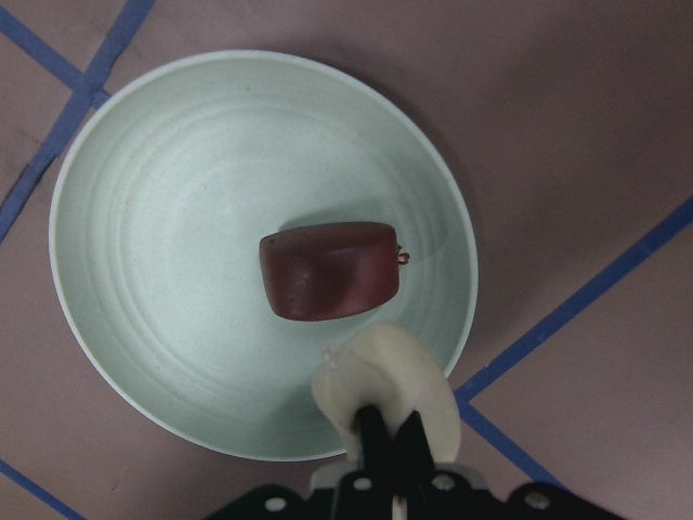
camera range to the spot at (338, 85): 19.9 cm
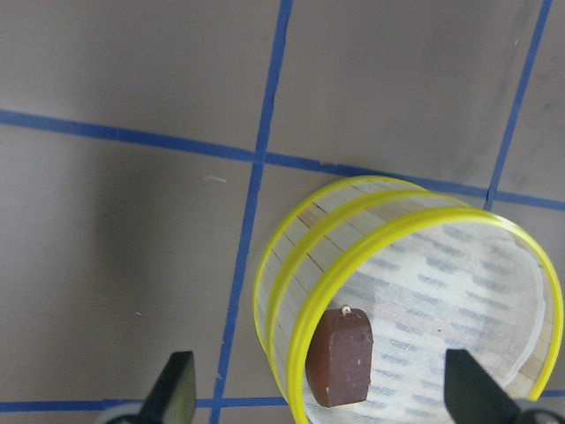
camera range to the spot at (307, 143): 35.1 cm
